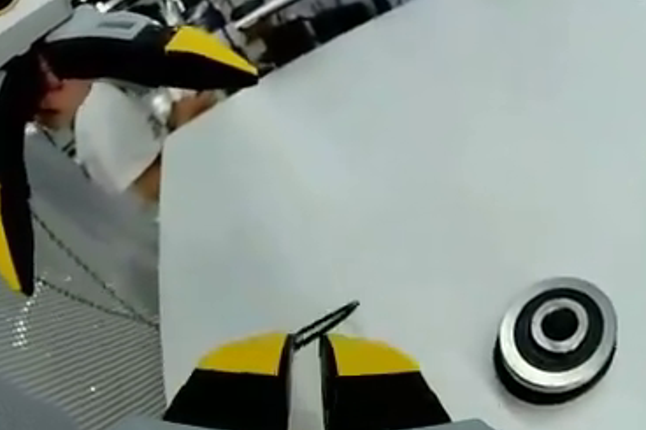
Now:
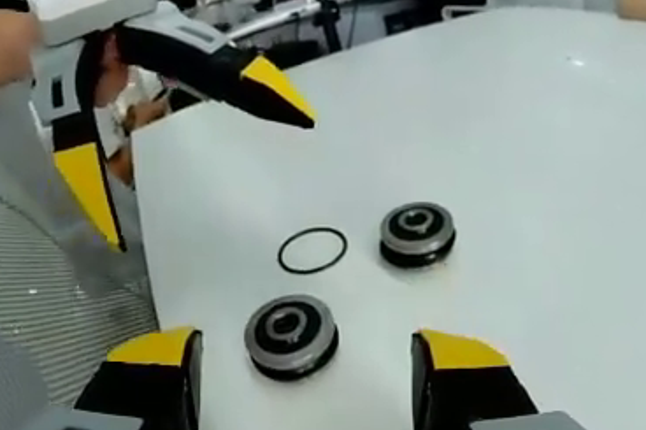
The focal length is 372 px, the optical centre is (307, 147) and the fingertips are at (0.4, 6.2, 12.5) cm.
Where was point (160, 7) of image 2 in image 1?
[78, 12]
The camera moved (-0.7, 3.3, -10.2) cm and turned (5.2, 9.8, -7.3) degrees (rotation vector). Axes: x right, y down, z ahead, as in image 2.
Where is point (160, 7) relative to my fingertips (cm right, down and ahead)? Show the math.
In image 1: (78, 12)
Lens distortion: large, but it mostly cancels out here
Corrected for the turn = (78, 12) rotated by (-5.2, -9.8, 7.3) degrees = (9, 0)
Disparity in x = 9 - 160 = -151 px
Pixels from centre = 9 - 307 = -298 px
Depth = (focal length · move right - pixels from centre · move ahead) / disparity = (372 · (-0.7) - (-298) · (-10.2)) / (-151) = (-260.4 - 3039.6) / (-151) = -3300 / (-151) = 21.9 cm
Right of the camera ≈ -9.7 cm
Down from the camera ≈ -9.2 cm
Offset = (right, down, depth) - fingertips = (-9.7, -9.2, 21.9) - (0.4, 6.2, 12.5) = (-10.1, -15.4, 9.4) cm
Between the fingers? no
